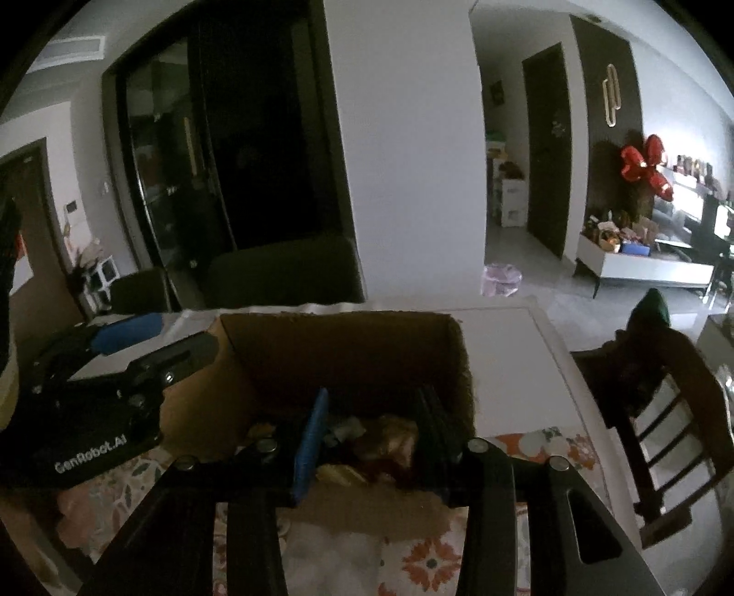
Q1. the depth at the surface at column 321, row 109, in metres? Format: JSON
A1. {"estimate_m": 0.976}

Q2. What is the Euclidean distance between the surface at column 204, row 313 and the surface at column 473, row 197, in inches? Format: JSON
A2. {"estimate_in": 42.9}

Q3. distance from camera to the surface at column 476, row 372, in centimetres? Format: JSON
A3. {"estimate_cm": 35.5}

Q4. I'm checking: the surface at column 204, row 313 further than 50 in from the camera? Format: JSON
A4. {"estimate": false}

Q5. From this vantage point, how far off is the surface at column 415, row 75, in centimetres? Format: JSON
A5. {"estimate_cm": 80.5}

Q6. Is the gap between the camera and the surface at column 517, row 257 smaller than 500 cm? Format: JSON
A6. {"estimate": true}

